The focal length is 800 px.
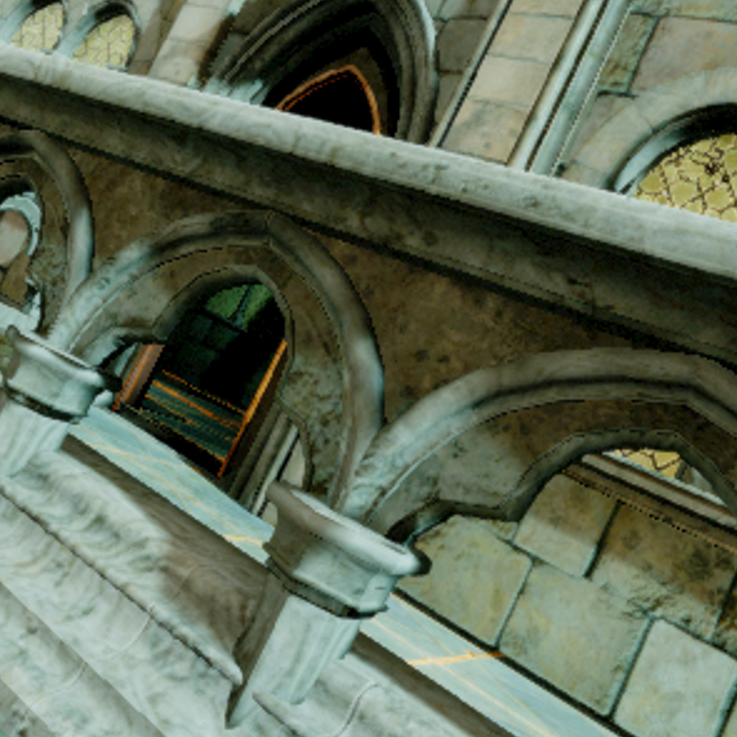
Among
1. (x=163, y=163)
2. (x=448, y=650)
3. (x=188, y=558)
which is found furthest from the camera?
(x=448, y=650)

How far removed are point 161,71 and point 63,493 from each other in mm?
4519

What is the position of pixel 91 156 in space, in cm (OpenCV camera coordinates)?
(-78, -60, 225)

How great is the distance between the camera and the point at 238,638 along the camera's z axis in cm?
159

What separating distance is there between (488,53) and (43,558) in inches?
143

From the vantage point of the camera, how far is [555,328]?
1.45m

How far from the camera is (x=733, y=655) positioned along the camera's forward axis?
10.5ft

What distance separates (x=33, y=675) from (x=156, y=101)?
1301 mm

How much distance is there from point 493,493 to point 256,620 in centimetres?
53

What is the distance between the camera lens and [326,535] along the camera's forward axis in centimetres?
146

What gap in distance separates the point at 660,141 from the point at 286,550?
10.6ft

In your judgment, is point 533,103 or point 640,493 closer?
point 640,493

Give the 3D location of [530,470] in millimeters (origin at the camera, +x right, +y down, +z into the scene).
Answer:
(288, 178, 1406)

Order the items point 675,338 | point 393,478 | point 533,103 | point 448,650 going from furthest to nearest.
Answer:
1. point 533,103
2. point 448,650
3. point 393,478
4. point 675,338

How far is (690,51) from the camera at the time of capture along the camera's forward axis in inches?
156

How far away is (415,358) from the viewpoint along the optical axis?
1.57 metres

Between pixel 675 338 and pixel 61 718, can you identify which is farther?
pixel 61 718

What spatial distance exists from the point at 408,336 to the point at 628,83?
3.15 meters

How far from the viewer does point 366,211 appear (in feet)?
5.51

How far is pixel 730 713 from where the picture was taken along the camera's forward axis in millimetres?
3157

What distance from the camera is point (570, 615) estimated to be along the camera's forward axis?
3.54 metres

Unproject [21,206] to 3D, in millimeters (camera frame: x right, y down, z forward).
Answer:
(-2154, -1021, 5018)

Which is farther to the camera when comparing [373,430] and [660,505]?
[660,505]
